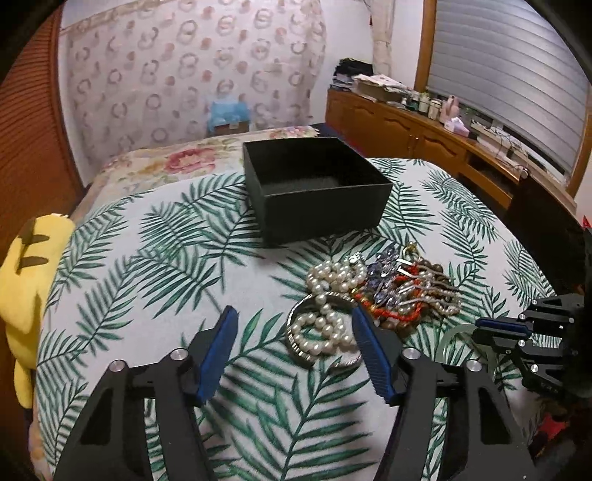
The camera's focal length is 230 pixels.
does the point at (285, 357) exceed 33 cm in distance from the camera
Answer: no
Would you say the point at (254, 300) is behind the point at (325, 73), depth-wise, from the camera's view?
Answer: no
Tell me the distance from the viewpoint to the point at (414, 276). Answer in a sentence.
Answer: The camera is 17.2 cm from the point at (414, 276).
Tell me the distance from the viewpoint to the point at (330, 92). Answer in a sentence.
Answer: The camera is 184.4 cm from the point at (330, 92).
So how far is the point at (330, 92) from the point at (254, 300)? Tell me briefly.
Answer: Looks like 235.7 cm.
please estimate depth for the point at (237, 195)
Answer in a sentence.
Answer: It's 26.7 cm away.
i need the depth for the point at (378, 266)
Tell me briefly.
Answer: About 17.9 cm.
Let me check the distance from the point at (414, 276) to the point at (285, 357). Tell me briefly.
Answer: 12.2 cm
